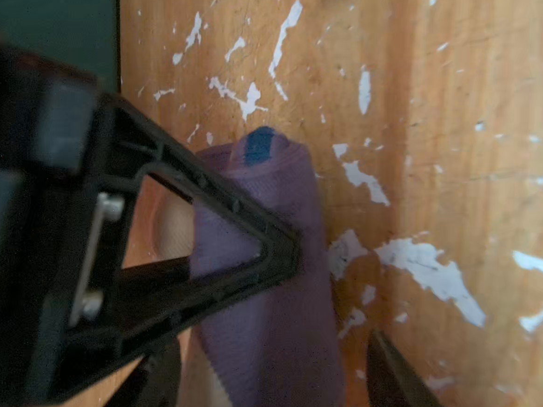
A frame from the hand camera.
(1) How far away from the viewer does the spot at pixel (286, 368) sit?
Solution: around 10.8 centimetres
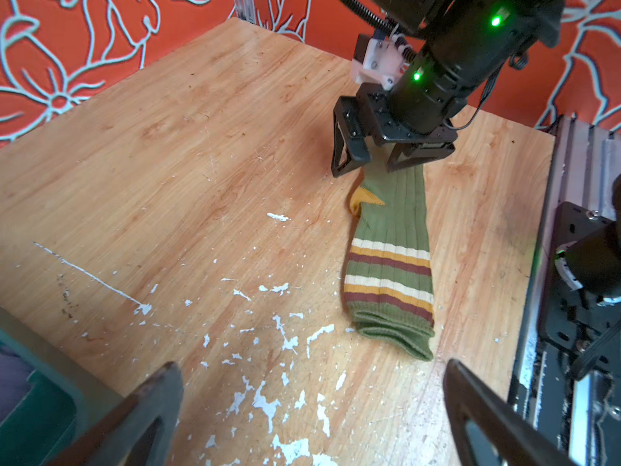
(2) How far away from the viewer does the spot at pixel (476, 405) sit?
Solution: around 7.8 centimetres
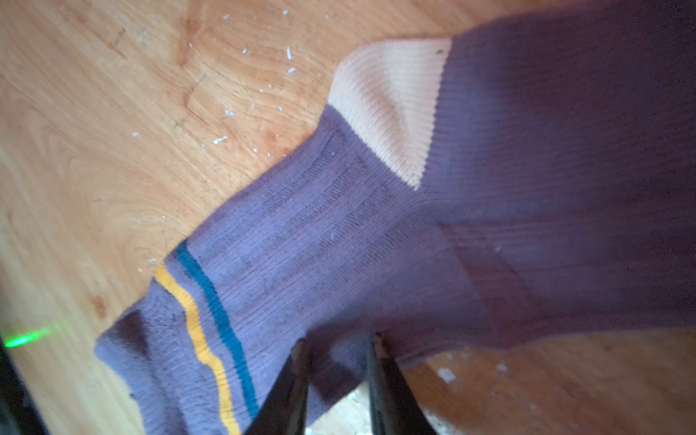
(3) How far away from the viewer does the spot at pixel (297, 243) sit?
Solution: around 10.2 centimetres
